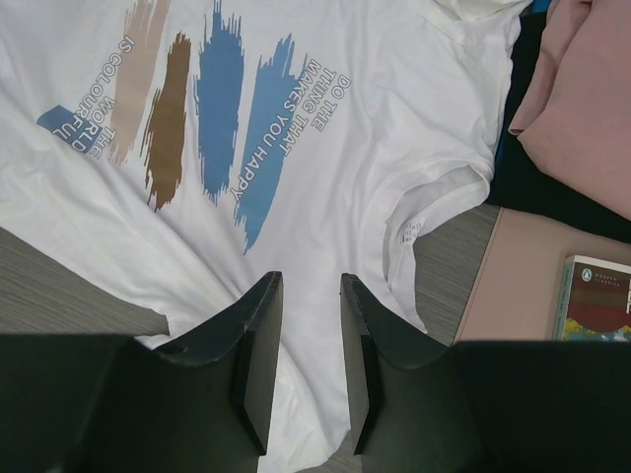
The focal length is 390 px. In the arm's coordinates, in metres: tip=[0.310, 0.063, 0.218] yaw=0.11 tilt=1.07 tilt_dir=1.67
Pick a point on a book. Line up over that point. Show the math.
Book: pixel (595, 300)
Where the gripper would land: (310, 299)
Error right in the image: about 0.242 m
Error up in the image: about 0.000 m
Image right, in the arm's axes = (cos(yaw), sin(yaw)) = (cos(0.11), sin(0.11)) = (0.994, 0.110)
Image up, in the arm's axes = (-sin(yaw), cos(yaw)) = (-0.110, 0.994)
Move = error right * image right + error up * image up = 0.242 * (0.994, 0.110) + 0.000 * (-0.110, 0.994) = (0.241, 0.027) m
Goal = tip + move = (0.310, 0.063) + (0.241, 0.027) = (0.551, 0.090) m
Length of the move = sqrt(0.241^2 + 0.027^2) = 0.243 m
Lined up already (within 0.02 m)? 0.243 >= 0.02, so no
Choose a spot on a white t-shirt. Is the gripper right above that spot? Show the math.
White t-shirt: pixel (250, 137)
Where the gripper would land: (310, 299)
Error right in the image: about -0.059 m
Error up in the image: about 0.152 m
Image right, in the arm's axes = (cos(yaw), sin(yaw)) = (cos(0.11), sin(0.11)) = (0.994, 0.110)
Image up, in the arm's axes = (-sin(yaw), cos(yaw)) = (-0.110, 0.994)
Move = error right * image right + error up * image up = -0.059 * (0.994, 0.110) + 0.152 * (-0.110, 0.994) = (-0.075, 0.145) m
Goal = tip + move = (0.310, 0.063) + (-0.075, 0.145) = (0.235, 0.208) m
Length of the move = sqrt((-0.075)^2 + 0.145^2) = 0.163 m
Lined up (within 0.02 m)? 0.163 >= 0.02, so no
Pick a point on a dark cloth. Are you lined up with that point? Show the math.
Dark cloth: pixel (520, 187)
Where the gripper would land: (310, 299)
Error right in the image: about 0.184 m
Error up in the image: about 0.097 m
Image right, in the arm's axes = (cos(yaw), sin(yaw)) = (cos(0.11), sin(0.11)) = (0.994, 0.110)
Image up, in the arm's axes = (-sin(yaw), cos(yaw)) = (-0.110, 0.994)
Move = error right * image right + error up * image up = 0.184 * (0.994, 0.110) + 0.097 * (-0.110, 0.994) = (0.172, 0.117) m
Goal = tip + move = (0.310, 0.063) + (0.172, 0.117) = (0.482, 0.180) m
Length of the move = sqrt(0.172^2 + 0.117^2) = 0.208 m
Lined up (within 0.02 m)? 0.208 >= 0.02, so no
